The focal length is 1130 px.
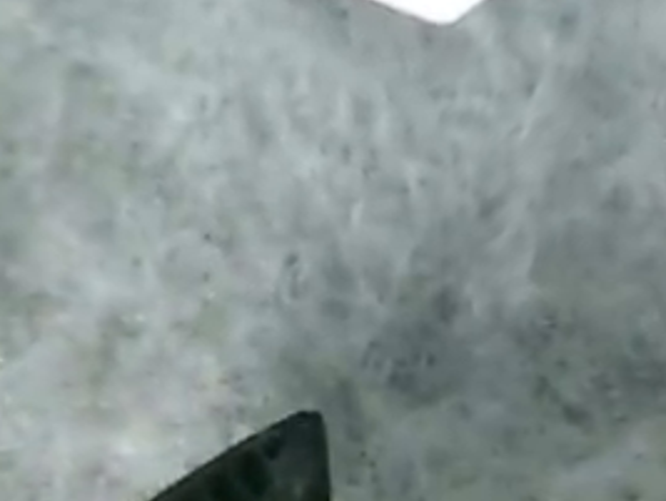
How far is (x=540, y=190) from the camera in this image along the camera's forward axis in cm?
12.2

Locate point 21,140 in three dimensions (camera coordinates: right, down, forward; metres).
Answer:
(-0.033, -0.012, 0.122)

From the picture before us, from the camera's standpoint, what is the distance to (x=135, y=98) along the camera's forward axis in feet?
0.40

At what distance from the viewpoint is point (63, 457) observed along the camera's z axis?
0.13 meters

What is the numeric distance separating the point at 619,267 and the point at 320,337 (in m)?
0.03

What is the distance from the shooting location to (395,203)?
0.12 m

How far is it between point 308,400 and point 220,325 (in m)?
0.01

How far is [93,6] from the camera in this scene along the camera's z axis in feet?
0.39

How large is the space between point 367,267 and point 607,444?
0.03 metres

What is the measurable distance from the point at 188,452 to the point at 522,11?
0.06 meters

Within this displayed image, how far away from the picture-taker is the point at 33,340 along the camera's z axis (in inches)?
4.97

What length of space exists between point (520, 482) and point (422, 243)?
0.03 m

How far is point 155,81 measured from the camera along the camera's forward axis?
0.12 meters

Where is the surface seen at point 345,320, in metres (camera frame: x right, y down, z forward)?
(0.001, 0.008, 0.125)

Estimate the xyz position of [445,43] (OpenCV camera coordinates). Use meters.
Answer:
(0.012, -0.022, 0.119)

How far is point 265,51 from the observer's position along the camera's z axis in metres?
0.12

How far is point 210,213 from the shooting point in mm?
123

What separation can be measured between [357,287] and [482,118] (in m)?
0.02
